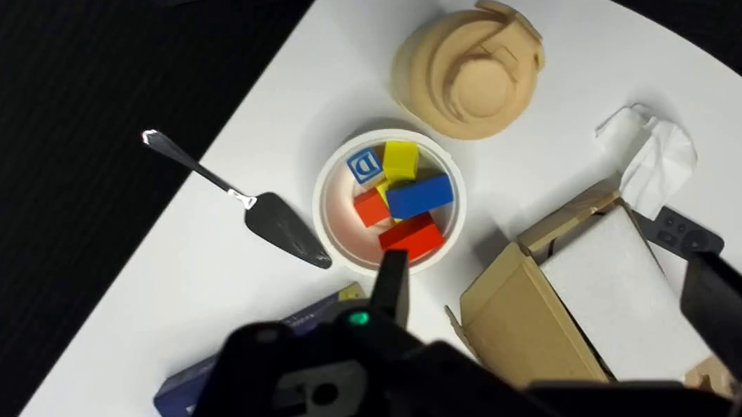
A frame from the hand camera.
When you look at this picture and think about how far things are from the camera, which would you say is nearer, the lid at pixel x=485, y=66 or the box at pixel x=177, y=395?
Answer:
lid
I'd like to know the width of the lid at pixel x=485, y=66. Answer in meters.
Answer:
0.08
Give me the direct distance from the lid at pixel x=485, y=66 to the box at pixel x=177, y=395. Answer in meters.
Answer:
0.48
